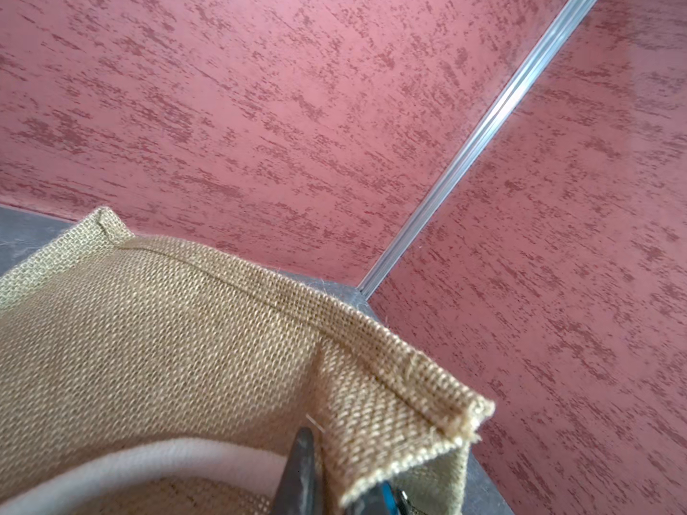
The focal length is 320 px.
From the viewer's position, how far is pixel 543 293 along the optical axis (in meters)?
0.699

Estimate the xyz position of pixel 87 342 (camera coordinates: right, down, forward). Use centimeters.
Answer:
(-10.9, 3.4, 13.1)

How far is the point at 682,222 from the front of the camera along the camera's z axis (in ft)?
1.914

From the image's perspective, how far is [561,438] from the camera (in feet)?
2.078

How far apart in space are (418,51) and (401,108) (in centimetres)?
9.8

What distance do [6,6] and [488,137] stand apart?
89.3 cm

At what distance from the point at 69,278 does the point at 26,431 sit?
0.072m

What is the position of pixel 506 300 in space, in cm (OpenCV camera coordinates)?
(36.3, 9.0, 74.4)

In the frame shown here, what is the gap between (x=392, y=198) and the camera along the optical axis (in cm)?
83.7

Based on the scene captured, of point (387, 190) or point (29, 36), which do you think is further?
point (387, 190)

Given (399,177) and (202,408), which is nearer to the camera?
(202,408)

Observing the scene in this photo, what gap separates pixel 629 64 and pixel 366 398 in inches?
35.54

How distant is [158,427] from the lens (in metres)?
0.116

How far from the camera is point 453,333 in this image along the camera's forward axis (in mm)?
809

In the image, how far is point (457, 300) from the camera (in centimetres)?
81.9

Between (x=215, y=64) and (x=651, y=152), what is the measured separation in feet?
2.553

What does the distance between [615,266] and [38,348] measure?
0.809 metres

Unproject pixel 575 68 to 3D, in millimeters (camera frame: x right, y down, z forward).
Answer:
(507, -390, 744)

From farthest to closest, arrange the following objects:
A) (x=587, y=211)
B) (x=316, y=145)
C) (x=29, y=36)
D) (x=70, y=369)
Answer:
(x=587, y=211)
(x=316, y=145)
(x=29, y=36)
(x=70, y=369)

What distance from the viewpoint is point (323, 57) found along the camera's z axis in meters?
0.538

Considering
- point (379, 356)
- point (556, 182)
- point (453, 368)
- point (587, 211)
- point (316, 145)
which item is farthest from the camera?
point (453, 368)

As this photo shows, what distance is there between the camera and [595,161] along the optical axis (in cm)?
68.4

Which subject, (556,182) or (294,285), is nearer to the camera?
(294,285)
